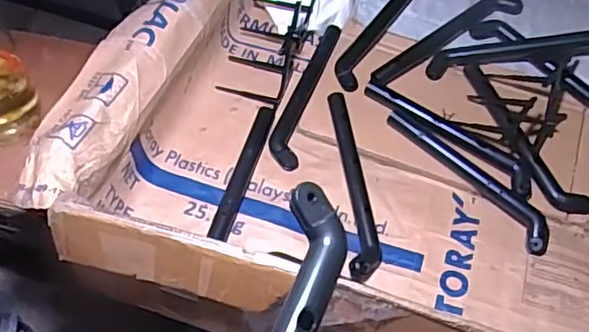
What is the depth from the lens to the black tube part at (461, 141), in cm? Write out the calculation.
Edges: (370, 83), (530, 187)
Real span parallel to the image plane ≈ 24.5 cm
Span in the image = √((530 - 370)² + (187 - 83)²) = 191 px
Focal length ≈ 600 px
Depth = focal length × real span / span in the image = 600 × 24.5 / 191 = 77.0 cm
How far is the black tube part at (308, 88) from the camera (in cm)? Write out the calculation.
Edges: (329, 25), (283, 169)
Real span parallel to the image plane ≈ 20.3 cm
Span in the image = √((329 - 283)² + (169 - 25)²) = 151 px
Depth = focal length × real span / span in the image = 600 × 20.3 / 151 = 80.7 cm
